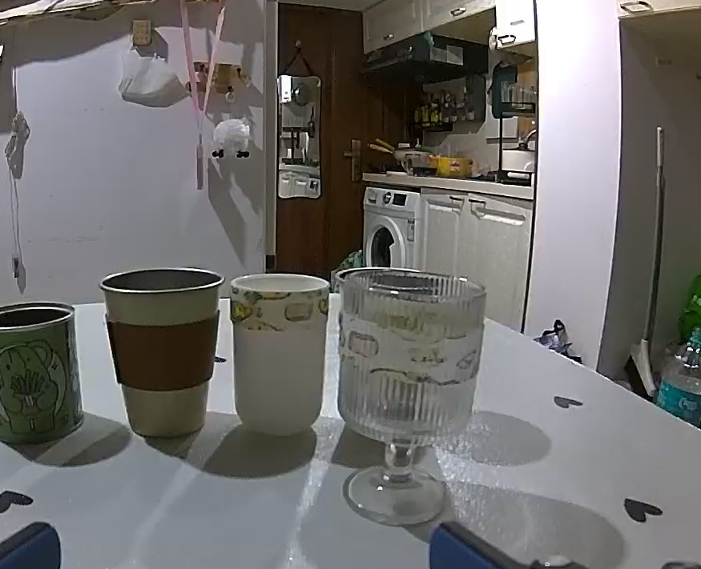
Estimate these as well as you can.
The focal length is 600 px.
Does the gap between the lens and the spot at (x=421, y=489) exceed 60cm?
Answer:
No.
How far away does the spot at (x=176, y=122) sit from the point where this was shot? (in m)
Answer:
It's 1.273m away.
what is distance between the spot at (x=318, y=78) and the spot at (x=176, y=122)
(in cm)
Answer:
The distance is about 237.8cm.
